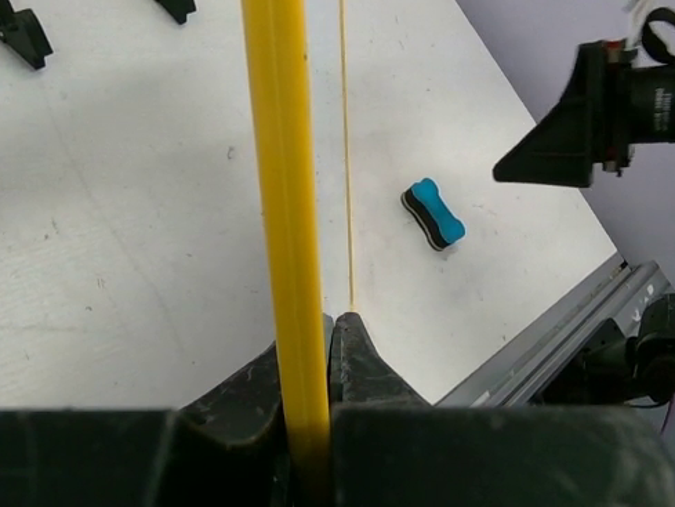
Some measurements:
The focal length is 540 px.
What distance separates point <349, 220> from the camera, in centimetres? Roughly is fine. 51 cm
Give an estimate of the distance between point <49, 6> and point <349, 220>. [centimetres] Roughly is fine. 30 cm
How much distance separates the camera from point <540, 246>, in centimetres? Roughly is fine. 65 cm
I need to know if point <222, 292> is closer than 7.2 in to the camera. no
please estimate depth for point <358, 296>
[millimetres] 475 mm
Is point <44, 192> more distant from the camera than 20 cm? yes
